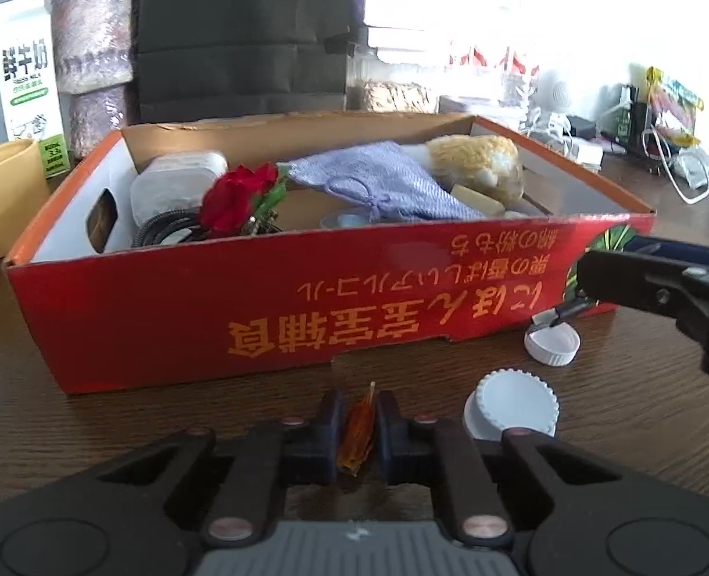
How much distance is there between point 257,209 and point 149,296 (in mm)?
84

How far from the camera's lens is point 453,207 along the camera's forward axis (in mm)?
217

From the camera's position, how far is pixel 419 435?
9.7cm

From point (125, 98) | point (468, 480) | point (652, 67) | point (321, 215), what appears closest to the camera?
point (468, 480)

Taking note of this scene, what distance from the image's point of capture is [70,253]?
0.179 meters

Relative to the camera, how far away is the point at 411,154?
32.2cm

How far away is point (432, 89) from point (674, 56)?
0.640m

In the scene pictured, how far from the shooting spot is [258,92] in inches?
18.75

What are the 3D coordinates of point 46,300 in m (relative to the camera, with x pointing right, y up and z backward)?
(-0.118, -0.004, -0.136)

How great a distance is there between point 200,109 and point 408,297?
41.8 cm

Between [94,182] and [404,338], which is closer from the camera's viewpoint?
[404,338]

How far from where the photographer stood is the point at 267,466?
0.076 meters

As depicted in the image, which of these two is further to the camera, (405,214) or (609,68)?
(609,68)

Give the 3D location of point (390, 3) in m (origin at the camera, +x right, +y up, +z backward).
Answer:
(0.040, 0.328, -0.421)

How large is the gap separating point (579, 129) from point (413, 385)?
2.147ft

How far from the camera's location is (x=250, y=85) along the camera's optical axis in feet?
1.541

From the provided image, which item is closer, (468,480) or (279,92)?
(468,480)

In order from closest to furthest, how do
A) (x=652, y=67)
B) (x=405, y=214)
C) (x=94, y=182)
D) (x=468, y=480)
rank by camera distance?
(x=468, y=480)
(x=405, y=214)
(x=94, y=182)
(x=652, y=67)

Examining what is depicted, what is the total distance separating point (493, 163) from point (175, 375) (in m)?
0.239

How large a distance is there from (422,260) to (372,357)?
56 mm

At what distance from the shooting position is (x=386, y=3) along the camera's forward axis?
1.377 ft

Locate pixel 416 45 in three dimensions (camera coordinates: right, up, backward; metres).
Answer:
(0.072, 0.285, -0.448)

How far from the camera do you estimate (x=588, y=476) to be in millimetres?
72
